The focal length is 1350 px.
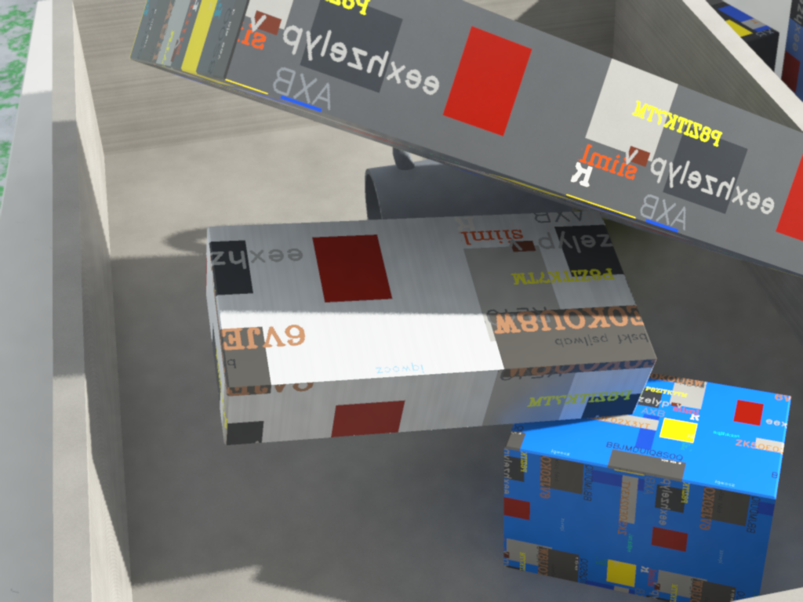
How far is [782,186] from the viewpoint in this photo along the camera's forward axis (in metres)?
0.561

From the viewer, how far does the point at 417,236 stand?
1.954ft

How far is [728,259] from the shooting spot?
0.816m

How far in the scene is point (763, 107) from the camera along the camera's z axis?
2.455 feet

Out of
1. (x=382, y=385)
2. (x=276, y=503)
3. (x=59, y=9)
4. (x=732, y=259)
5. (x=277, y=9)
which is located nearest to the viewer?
(x=277, y=9)

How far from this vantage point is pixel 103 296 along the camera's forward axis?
2.439 feet

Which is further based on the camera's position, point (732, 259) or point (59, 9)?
point (59, 9)

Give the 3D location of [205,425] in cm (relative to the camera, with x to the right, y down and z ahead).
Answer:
(-10.4, 6.6, 71.7)

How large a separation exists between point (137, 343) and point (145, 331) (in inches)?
0.47

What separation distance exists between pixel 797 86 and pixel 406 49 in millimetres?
514

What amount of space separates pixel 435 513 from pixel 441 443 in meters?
0.050

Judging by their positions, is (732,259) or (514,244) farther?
(732,259)

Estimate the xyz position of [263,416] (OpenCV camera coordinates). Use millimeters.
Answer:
(-56, 47, 546)

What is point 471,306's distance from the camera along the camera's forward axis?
1.878ft

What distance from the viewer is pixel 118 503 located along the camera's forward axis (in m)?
0.632

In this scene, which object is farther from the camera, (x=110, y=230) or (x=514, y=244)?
(x=110, y=230)

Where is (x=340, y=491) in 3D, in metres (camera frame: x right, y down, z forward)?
(-0.030, 0.095, 0.673)

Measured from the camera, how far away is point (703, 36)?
0.815 meters

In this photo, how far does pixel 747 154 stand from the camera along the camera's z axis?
552 millimetres

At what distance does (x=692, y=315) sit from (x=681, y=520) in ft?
0.729

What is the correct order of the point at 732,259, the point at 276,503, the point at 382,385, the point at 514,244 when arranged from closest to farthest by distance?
1. the point at 382,385
2. the point at 514,244
3. the point at 276,503
4. the point at 732,259

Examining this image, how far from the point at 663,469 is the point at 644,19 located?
17.18 inches

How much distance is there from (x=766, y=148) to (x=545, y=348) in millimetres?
122
